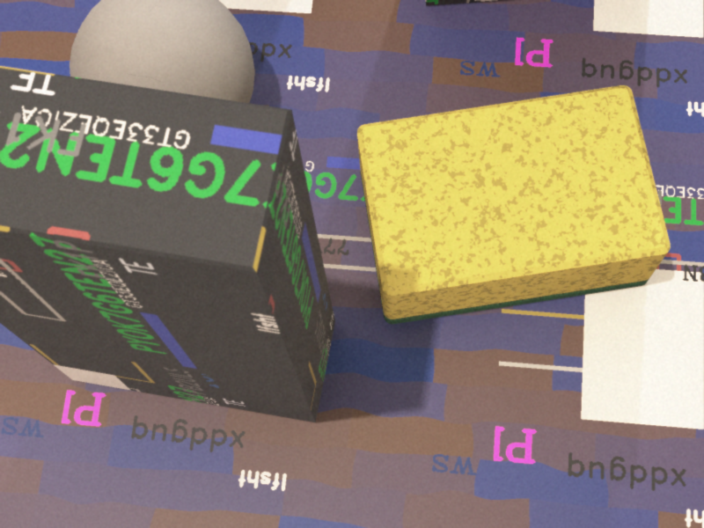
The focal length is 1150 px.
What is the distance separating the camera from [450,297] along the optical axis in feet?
1.31

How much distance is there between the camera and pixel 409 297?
15.42 inches

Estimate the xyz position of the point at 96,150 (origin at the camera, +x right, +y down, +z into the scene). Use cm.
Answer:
(-5.6, -2.5, 25.1)

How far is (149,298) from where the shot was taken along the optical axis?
0.922ft

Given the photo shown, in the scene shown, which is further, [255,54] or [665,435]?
[255,54]

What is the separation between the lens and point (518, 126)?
0.40m

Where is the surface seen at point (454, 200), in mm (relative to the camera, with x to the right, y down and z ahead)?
(35, -22, 394)

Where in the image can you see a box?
[162, 243]

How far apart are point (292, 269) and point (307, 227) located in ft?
0.06

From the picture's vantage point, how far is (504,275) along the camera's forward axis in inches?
15.20

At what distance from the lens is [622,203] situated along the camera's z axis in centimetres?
39.1

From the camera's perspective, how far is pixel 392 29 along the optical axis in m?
0.46

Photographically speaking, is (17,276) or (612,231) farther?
(612,231)

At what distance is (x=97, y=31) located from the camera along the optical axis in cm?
39.5

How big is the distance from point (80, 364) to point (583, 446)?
0.581 ft

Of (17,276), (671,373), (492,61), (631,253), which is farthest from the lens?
(492,61)

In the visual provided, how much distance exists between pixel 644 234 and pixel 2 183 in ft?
0.73

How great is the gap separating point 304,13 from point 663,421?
8.32 inches
